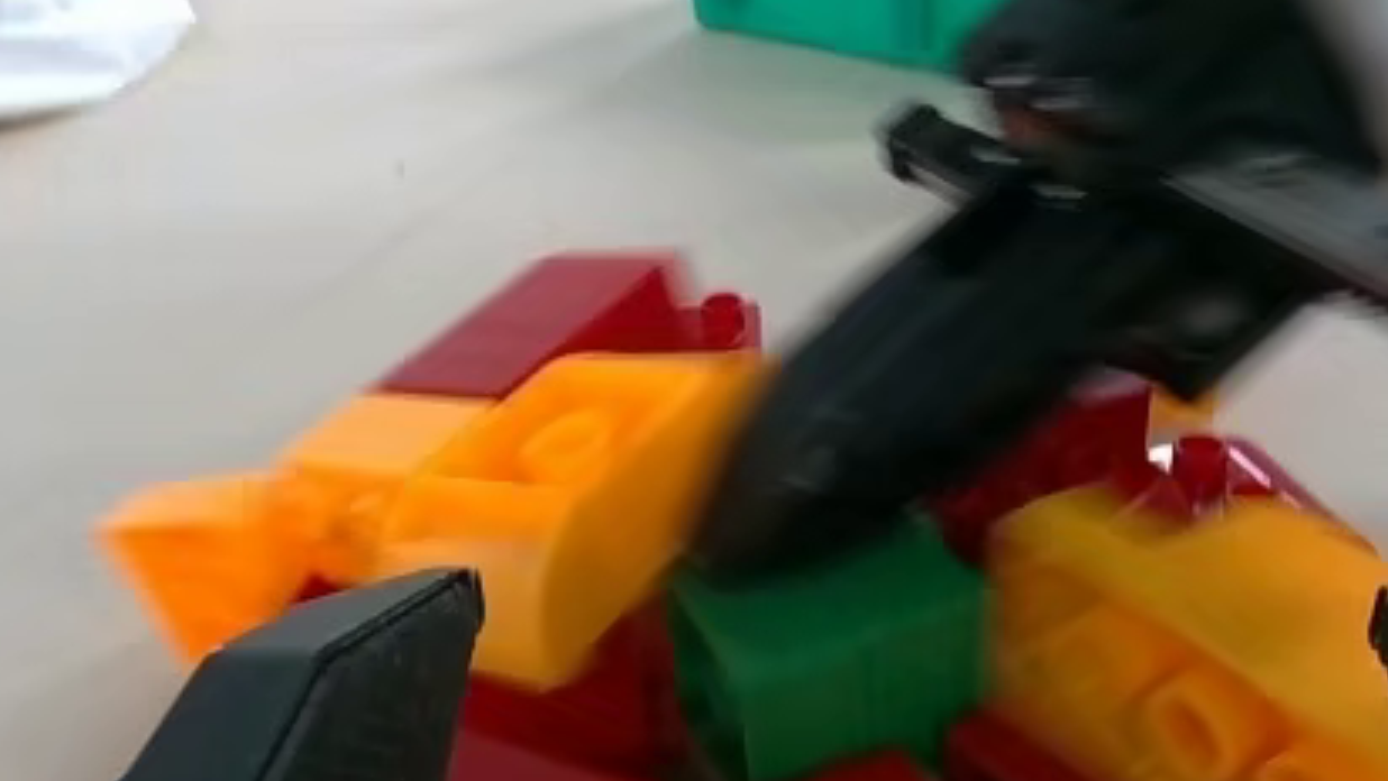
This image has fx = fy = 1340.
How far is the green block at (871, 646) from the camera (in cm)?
17.8
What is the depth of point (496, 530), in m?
0.164
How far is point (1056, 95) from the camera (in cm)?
16.8
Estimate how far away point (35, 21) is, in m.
0.493
